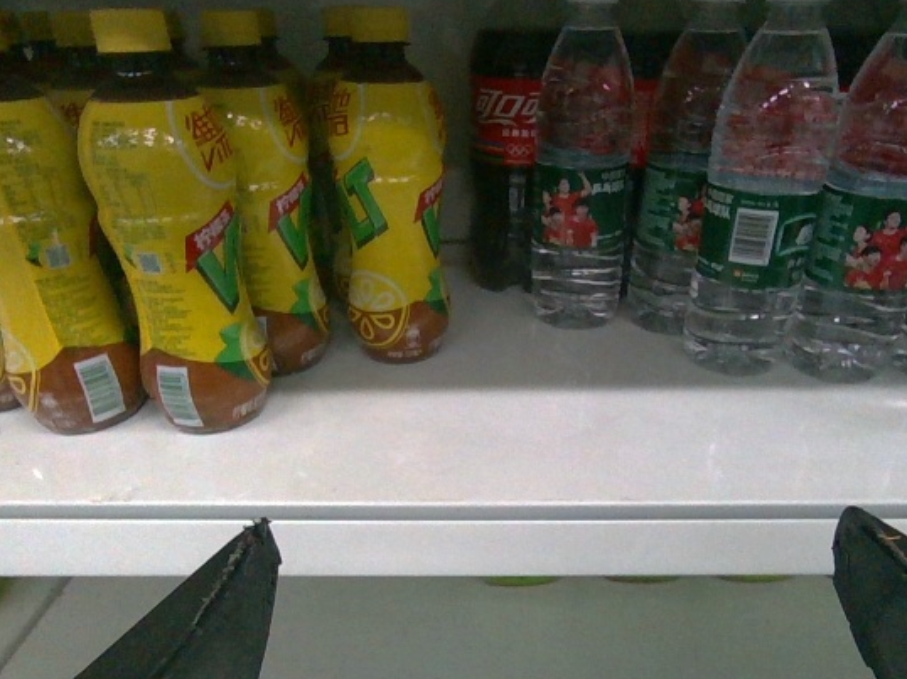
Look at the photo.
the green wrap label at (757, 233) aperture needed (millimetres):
59
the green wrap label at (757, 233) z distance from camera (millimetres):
383
